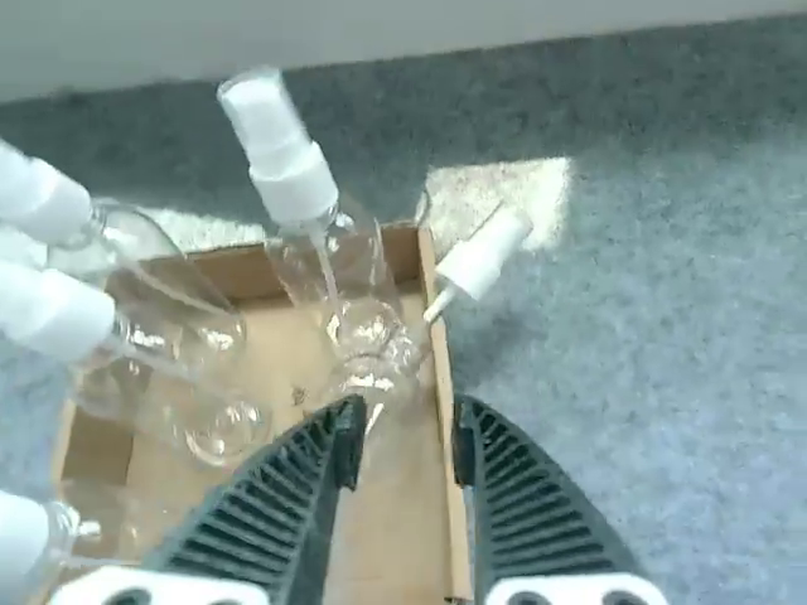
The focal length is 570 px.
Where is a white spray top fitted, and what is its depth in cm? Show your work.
Location: (290, 170)
Endpoints: (249, 160), (306, 133)
Span in the image = sqrt((306 - 249)**2 + (160 - 133)**2) = 63 px
Actual span ~ 1.8 cm
Depth = focal length * actual span / span in the image = 570 * 1.8 / 63 = 16.3 cm
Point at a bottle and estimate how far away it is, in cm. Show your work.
Location: (133, 381)
Endpoints: (104, 417), (151, 307)
Span in the image = sqrt((151 - 104)**2 + (417 - 307)**2) = 120 px
Actual span ~ 3.9 cm
Depth = focal length * actual span / span in the image = 570 * 3.9 / 120 = 18.5 cm
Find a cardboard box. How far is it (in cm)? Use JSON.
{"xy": [399, 548], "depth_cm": 22.4}
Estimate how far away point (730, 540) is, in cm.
21.5
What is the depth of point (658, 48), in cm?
34.2
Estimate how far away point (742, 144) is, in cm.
29.9
